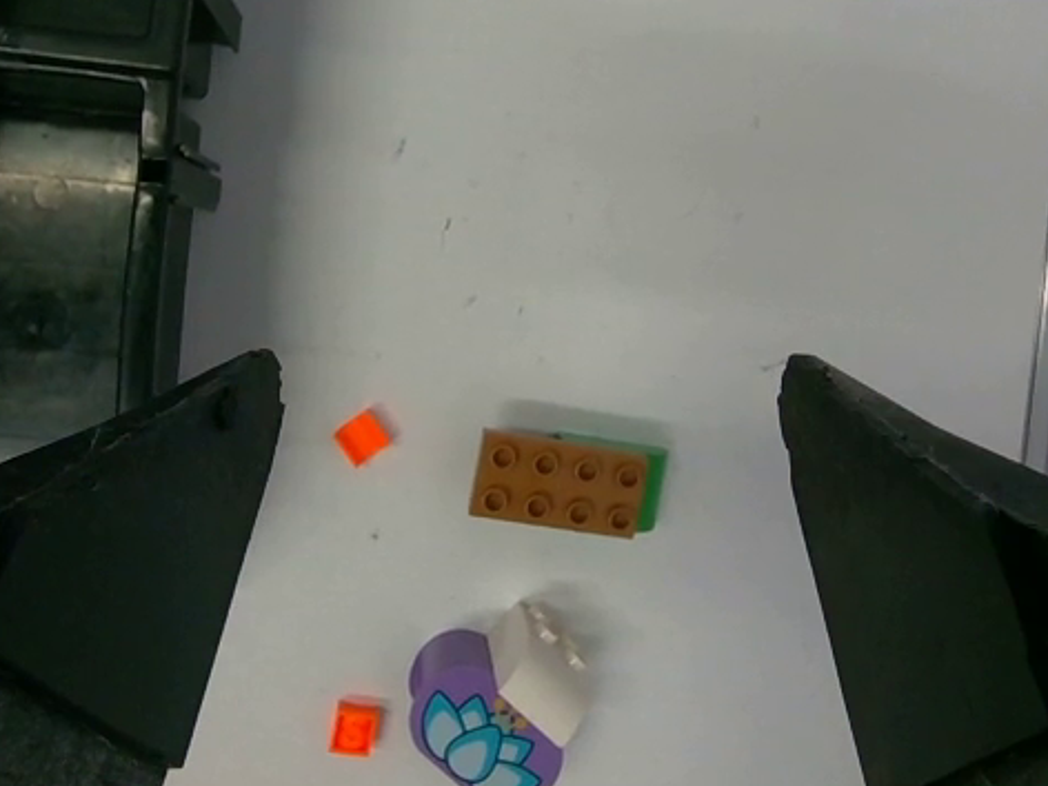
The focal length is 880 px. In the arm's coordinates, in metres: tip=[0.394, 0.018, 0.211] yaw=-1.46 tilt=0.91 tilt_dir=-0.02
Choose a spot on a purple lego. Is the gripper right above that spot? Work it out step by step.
Purple lego: pixel (467, 733)
Where the gripper would land: (464, 320)
Offset right in the image ≈ 0.000 m
Offset up in the image ≈ -0.149 m
Image right, in the arm's axes = (cos(yaw), sin(yaw)) = (cos(-1.46), sin(-1.46)) = (0.111, -0.994)
Image up, in the arm's axes = (-sin(yaw), cos(yaw)) = (0.994, 0.111)
Move = offset right · image right + offset up · image up = 0.000 · (0.111, -0.994) + (-0.149) · (0.994, 0.111) = (-0.148, -0.017) m
Goal = tip + move = (0.394, 0.018) + (-0.148, -0.017) = (0.246, 0.001) m
Distance to move = √((-0.148)² + (-0.017)²) = 0.149 m
Lined up (within 0.02 m)? 0.149 ≥ 0.02, so no
